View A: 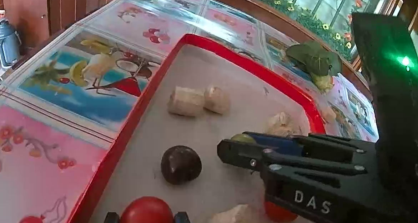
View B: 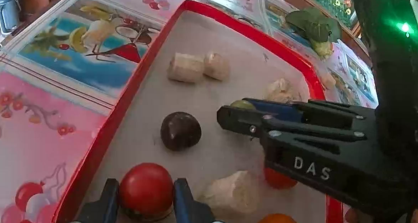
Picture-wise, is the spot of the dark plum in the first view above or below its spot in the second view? Below.
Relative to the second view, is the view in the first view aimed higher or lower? Higher.
